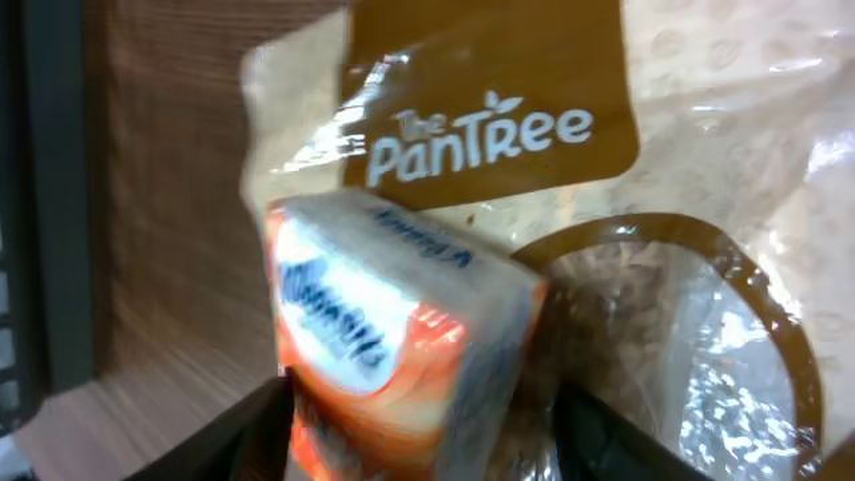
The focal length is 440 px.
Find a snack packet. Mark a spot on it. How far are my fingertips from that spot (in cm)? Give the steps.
Where the fingertips would meet: pixel (422, 398), depth: about 9.5 cm
Snack packet: pixel (408, 309), depth: about 6.8 cm
Ahead = object depth - fingertip depth = 6.8 - 9.5 = -2.7 cm
Right of the fingertips: about -0.2 cm
Down from the fingertips: about -2.4 cm
Straight-line distance = sqrt(ahead^2 + right^2 + down^2) = sqrt((-2.7)^2 + (-0.2)^2 + (-2.4)^2) = 3.6 cm
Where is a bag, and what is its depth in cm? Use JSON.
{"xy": [616, 134], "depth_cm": 8.7}
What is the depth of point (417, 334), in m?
0.07
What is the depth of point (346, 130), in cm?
11.9
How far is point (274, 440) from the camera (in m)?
0.08
